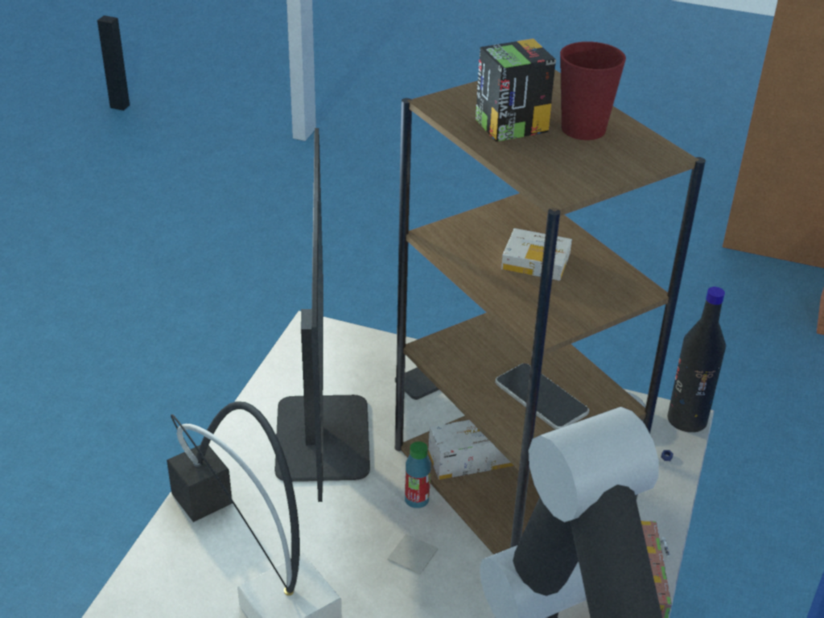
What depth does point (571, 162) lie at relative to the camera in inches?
62.37

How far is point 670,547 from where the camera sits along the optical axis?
6.469 feet

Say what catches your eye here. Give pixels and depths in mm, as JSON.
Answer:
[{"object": "phone", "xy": [550, 397], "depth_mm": 1888}]

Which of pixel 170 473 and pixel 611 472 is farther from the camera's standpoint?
pixel 170 473

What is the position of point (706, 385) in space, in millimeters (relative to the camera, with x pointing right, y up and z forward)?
(534, -139, 2125)

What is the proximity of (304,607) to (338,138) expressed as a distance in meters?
3.33

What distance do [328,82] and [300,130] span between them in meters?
0.54

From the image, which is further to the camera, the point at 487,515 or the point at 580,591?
the point at 487,515

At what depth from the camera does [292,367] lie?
2.32 metres

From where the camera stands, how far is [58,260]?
417.3 cm

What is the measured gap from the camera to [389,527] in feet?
6.54

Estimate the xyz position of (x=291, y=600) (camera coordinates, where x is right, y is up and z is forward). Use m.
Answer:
(-0.185, -0.449, 1.806)

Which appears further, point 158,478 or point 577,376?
point 158,478

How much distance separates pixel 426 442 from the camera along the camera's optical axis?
2142 millimetres

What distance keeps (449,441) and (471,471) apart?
2.90 inches

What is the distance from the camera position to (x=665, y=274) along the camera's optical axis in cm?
419.0

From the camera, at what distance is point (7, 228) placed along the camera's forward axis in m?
4.32

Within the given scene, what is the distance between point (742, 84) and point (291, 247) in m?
2.40
